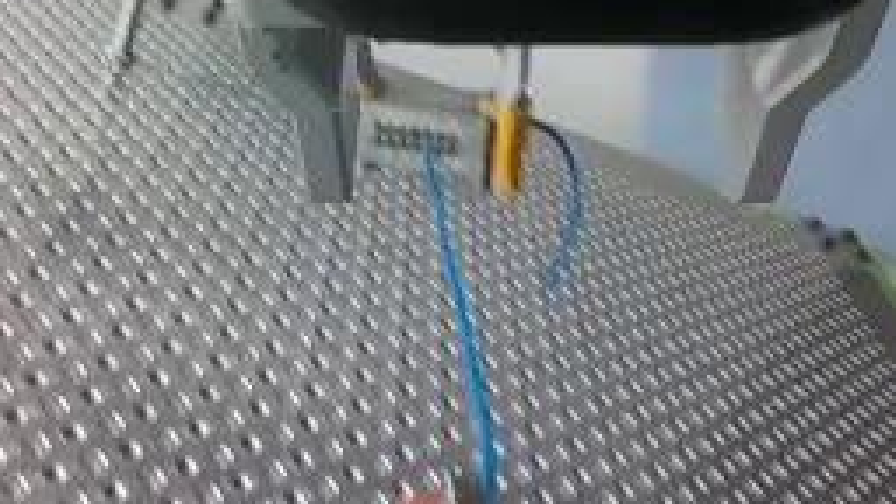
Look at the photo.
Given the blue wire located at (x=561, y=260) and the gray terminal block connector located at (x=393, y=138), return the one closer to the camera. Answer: Pretty sure it's the gray terminal block connector.
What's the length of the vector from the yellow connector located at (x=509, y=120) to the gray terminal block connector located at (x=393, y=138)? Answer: Close to 3.7 centimeters.
